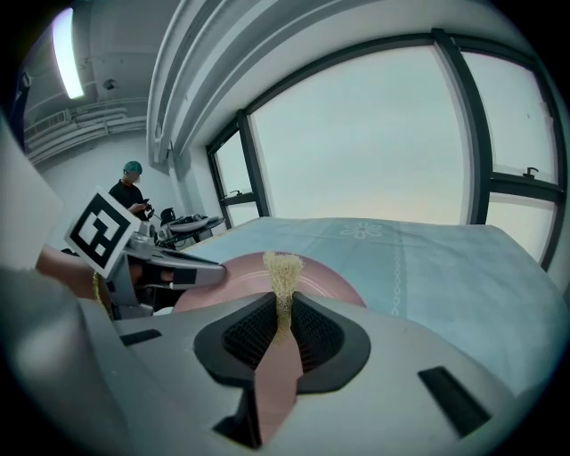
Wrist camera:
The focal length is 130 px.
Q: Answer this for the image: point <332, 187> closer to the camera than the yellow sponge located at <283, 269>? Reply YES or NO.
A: NO
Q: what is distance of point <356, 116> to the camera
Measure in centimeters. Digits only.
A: 62.7
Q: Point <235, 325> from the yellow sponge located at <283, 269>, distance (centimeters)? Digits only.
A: 5.7
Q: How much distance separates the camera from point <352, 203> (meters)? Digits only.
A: 0.867
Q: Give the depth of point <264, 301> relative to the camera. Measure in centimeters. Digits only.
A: 8.9
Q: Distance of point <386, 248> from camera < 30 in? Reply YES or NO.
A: YES
